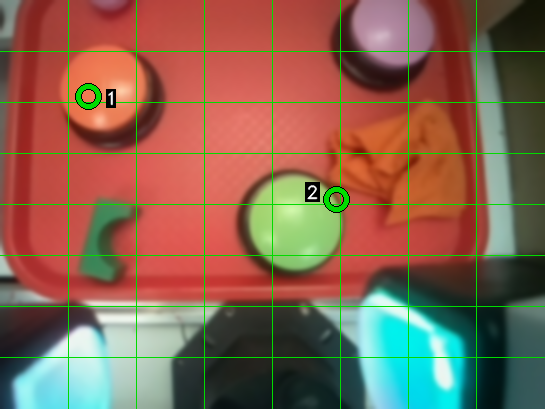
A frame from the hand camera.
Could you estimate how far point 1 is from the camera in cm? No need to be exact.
about 25 centimetres
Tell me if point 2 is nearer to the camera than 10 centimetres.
no
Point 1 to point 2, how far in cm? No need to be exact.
about 21 centimetres
